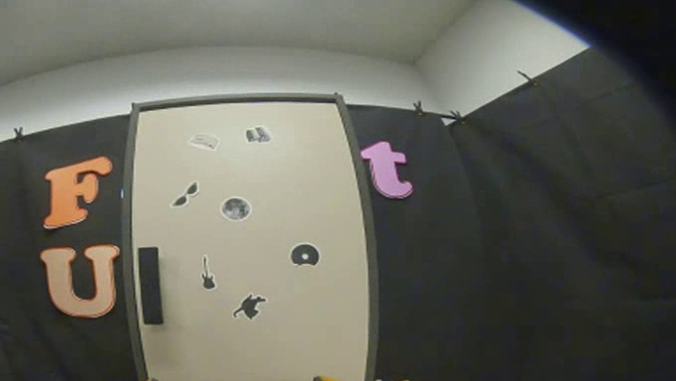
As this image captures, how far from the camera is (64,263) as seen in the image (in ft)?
2.472

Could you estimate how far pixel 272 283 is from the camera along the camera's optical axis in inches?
17.65

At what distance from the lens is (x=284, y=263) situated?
463 millimetres

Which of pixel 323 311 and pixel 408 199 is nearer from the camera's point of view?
pixel 323 311

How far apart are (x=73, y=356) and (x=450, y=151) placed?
1778 millimetres

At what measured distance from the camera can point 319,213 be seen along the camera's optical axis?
1.653 feet

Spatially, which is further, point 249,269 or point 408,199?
point 408,199

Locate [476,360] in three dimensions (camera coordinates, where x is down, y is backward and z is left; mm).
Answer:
(701, -1044, -635)

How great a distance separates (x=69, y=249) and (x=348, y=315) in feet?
3.246

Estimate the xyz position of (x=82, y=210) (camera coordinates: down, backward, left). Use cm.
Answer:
(3.4, -84.7, 88.2)

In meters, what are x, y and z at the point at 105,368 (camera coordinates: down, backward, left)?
(0.673, -0.686, 0.763)

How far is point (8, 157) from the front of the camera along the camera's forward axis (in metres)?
0.809

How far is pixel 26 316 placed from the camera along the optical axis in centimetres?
60.1

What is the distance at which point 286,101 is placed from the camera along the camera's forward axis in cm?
59.3

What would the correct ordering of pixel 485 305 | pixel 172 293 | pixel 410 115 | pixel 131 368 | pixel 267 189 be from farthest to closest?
pixel 410 115, pixel 485 305, pixel 131 368, pixel 267 189, pixel 172 293

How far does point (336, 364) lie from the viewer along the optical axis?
17.04 inches

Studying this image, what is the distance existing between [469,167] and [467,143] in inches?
5.25

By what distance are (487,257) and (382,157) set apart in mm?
615

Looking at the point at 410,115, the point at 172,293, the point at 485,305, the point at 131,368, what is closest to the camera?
the point at 172,293

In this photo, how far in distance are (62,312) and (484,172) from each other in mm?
1763

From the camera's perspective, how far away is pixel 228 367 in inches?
15.32

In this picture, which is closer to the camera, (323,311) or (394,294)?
(323,311)

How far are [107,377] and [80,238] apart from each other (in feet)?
1.944
